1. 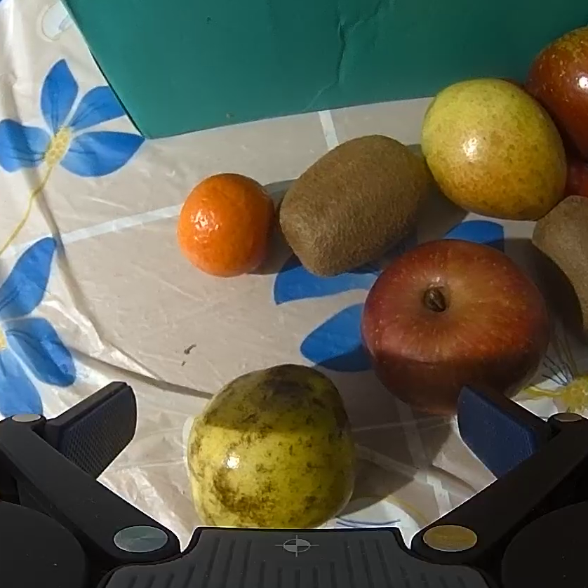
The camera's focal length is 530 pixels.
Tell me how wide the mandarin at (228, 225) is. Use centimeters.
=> The width of the mandarin at (228, 225) is 3.7cm.
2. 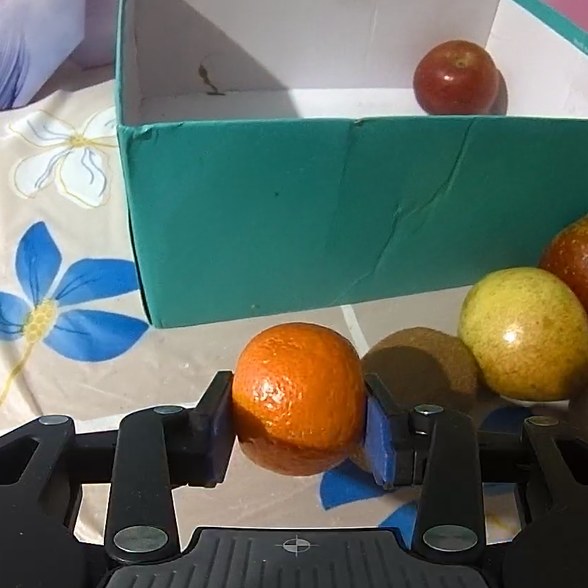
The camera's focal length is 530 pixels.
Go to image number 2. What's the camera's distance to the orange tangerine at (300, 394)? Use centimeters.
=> The image puts the orange tangerine at (300, 394) at a depth of 11.9cm.
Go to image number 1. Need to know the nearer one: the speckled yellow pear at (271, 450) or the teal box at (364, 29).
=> From the camera's viewpoint, the closer of the speckled yellow pear at (271, 450) and the teal box at (364, 29) is the speckled yellow pear.
